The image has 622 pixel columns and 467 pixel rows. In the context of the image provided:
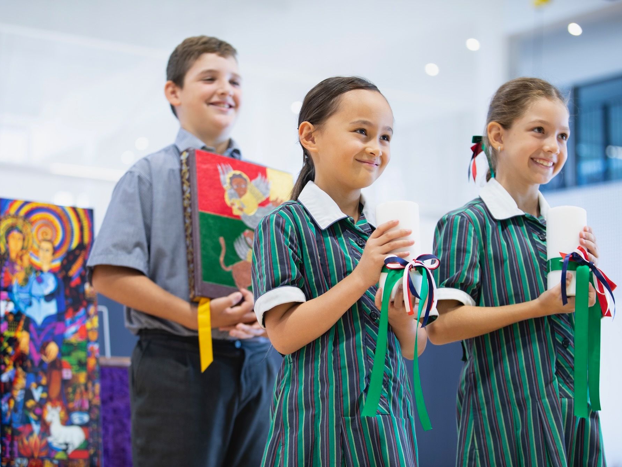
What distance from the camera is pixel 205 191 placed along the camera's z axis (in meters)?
1.84

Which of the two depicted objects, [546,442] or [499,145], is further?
[499,145]

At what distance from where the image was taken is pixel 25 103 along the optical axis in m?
4.07

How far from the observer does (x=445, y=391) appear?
3.25 m

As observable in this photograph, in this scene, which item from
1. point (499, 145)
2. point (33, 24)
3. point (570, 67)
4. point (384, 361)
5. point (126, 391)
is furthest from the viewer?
point (570, 67)

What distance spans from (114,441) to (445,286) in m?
2.10

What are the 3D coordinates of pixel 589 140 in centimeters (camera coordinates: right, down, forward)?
(324, -108, 813)

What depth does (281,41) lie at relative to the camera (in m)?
5.02

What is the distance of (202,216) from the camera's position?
1816 millimetres

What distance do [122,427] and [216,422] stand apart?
145 cm

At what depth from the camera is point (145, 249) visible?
184cm

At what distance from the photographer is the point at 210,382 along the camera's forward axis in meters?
1.80

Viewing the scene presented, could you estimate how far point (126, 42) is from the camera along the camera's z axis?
174 inches

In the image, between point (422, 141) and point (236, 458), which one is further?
point (422, 141)

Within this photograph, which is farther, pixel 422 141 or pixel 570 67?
pixel 570 67

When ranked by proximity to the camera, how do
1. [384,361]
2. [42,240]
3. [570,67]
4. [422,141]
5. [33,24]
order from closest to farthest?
[384,361] < [42,240] < [33,24] < [422,141] < [570,67]

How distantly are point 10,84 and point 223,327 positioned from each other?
9.51ft

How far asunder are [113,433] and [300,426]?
2087mm

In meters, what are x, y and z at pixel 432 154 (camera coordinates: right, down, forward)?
(0.92, -0.60, 5.32)

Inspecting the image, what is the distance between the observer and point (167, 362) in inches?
70.6

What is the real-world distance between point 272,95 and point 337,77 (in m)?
3.45

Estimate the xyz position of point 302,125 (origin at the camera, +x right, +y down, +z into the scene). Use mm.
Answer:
(-18, -221, 1433)

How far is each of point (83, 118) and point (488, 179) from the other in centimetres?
310
